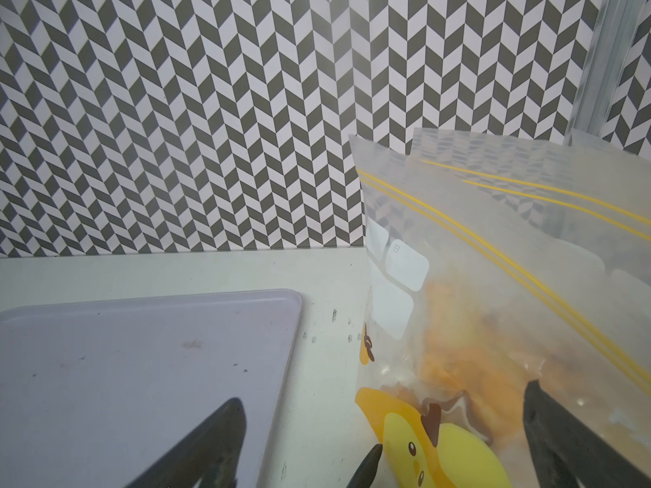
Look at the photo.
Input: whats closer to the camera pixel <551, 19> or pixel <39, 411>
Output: Comparing how far pixel <551, 19> and pixel <39, 411> are from the camera, the nearer is pixel <39, 411>.
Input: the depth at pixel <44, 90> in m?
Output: The z-distance from the camera to pixel <44, 90> is 0.456 m.
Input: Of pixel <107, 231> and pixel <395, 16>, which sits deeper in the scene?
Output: In terms of distance to the camera, between pixel <107, 231> and pixel <395, 16> the larger belongs to pixel <107, 231>.
